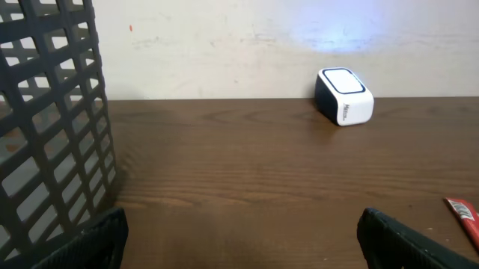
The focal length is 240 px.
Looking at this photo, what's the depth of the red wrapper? 315 millimeters
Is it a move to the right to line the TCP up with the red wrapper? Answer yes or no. yes
